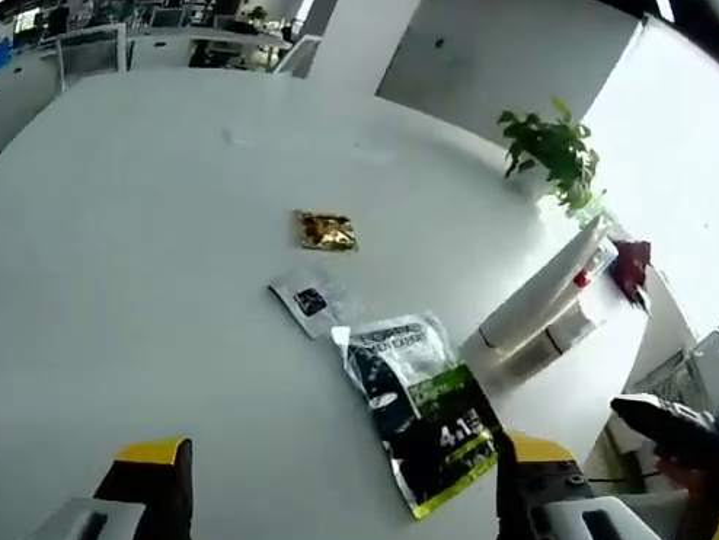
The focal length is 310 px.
### Is it the small white sachet at (x=309, y=302) or the potted plant that's closer to the camera?
the small white sachet

### Estimate the gold sachet at (x=326, y=230)'s real width, not how big it looks in the image. Answer in cm. No need to be exact. Spell it out.
six centimetres

### Distance from the potted plant at (x=555, y=149) to the table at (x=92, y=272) in cm? No need to be exact. Spell it out.
one hundred four centimetres

### If I'm looking through this camera, how far away is the table in cm? No need to be exact. Spell it out.
twenty centimetres

